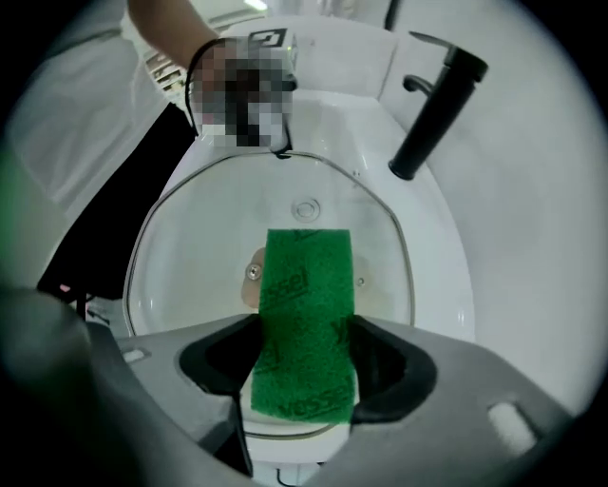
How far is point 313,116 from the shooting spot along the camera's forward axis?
0.302m

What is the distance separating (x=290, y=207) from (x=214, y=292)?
8.76 inches

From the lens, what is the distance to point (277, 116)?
0.419ft

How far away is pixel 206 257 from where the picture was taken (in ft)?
0.837

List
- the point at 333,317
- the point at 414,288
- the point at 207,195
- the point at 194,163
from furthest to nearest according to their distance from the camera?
1. the point at 207,195
2. the point at 194,163
3. the point at 414,288
4. the point at 333,317

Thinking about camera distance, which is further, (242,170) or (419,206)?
(242,170)

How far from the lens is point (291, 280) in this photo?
10.8 centimetres

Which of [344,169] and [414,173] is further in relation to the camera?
[344,169]

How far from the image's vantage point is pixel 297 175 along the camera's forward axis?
0.320m

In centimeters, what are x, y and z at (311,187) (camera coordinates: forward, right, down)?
(31.0, 1.3, -12.2)

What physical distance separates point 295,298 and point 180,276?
289 millimetres

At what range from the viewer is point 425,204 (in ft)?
0.504

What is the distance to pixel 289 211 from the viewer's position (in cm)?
29.3

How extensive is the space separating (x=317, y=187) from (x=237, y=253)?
8.60 inches

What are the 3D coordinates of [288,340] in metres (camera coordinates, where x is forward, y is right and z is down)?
(0.095, -0.012, 0.073)

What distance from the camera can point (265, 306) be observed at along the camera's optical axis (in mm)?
103

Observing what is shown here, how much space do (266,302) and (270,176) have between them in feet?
0.986
